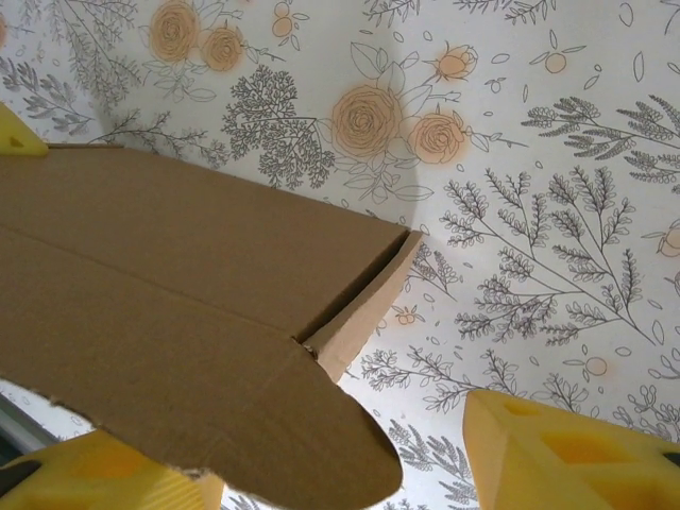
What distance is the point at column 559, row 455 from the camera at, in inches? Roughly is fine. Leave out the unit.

3

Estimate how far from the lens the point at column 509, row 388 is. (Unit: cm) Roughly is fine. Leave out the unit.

21

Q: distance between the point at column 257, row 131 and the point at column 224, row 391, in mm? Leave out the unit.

203

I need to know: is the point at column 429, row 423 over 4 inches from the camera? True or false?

true

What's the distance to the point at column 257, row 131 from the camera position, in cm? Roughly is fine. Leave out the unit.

25

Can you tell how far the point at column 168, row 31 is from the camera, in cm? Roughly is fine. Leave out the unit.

27

